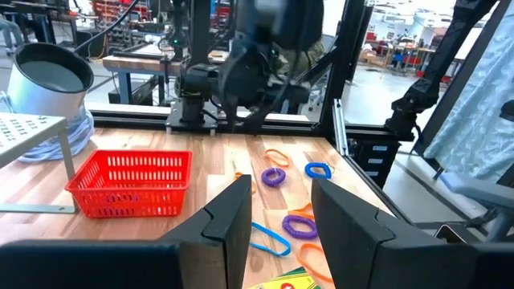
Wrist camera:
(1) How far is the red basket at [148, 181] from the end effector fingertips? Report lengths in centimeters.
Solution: 38.9 cm
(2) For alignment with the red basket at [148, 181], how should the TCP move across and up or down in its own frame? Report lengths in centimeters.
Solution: 19.8 cm to the left, 15.2 cm down
